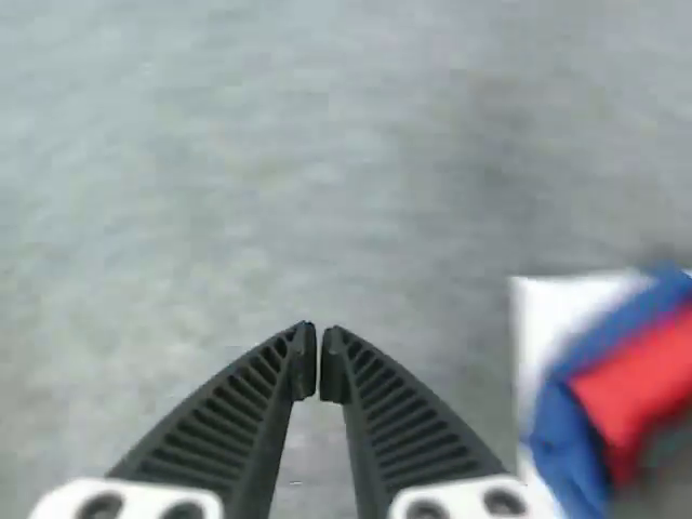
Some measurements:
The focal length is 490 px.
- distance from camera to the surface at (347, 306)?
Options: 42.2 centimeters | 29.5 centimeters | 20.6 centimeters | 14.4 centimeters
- 29.5 centimeters
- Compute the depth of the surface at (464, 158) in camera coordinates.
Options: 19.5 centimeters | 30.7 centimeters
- 30.7 centimeters
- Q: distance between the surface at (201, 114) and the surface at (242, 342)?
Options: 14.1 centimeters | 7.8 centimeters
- 14.1 centimeters
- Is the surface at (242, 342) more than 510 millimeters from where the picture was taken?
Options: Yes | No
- No
